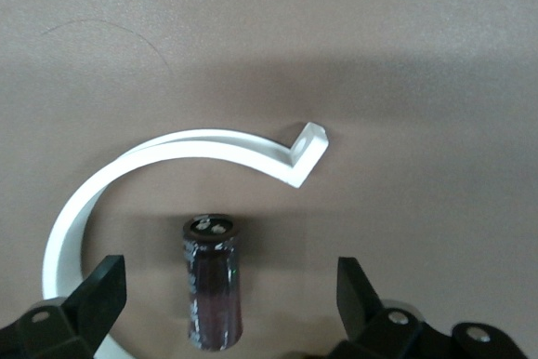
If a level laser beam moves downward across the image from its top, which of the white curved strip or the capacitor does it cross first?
the white curved strip

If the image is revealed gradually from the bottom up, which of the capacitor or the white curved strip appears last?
the white curved strip

